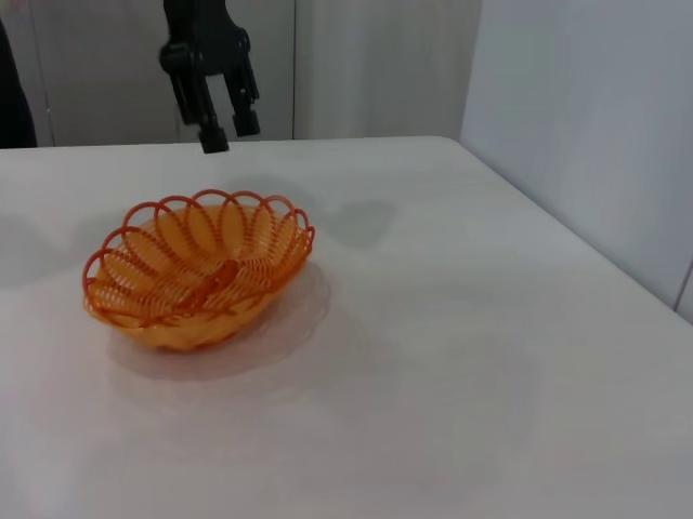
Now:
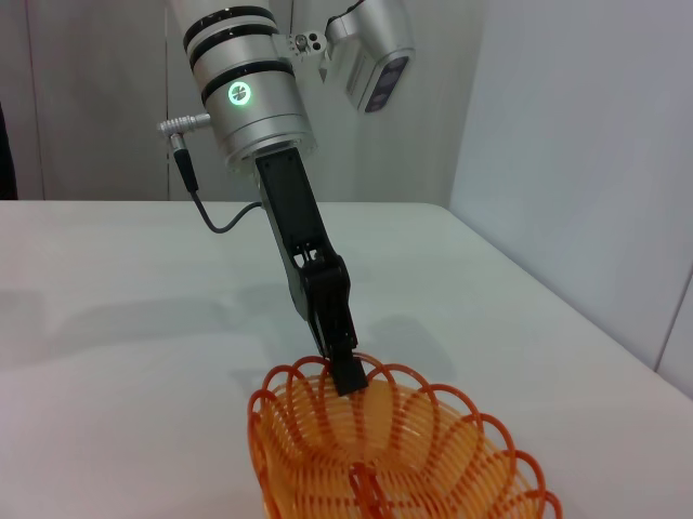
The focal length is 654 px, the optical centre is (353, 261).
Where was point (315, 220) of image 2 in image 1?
moved
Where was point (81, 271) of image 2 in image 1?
[69, 222]
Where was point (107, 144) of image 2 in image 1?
[113, 84]
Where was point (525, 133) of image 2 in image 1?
[538, 55]
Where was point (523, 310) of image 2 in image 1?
[534, 248]
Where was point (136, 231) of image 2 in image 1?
[128, 178]
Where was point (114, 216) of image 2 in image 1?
[105, 162]
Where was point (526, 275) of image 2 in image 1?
[539, 209]
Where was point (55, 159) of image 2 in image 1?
[62, 102]
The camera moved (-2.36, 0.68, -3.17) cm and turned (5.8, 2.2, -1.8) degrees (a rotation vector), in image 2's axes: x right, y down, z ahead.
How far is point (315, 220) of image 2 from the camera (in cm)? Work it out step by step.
In image 1: it moved, so can't triangulate
Depth ~ 37.0 cm
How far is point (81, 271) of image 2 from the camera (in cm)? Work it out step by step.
In image 1: (69, 222)
Lens distortion: small
Without the rotation = (69, 222) rotated by (-5.8, -2.2, 1.8) degrees = (39, 279)
Shift in x = 39 - 81 = -42 px
Pixels from centre = 39 - 353 = -314 px
Depth = (focal length * move right - pixels from centre * move ahead) / shift = (654 * (-2.36) - (-314) * (-3.17)) / (-42) = (-1543.44 - 995.38) / (-42) = -2538.82 / (-42) = 60.4 cm
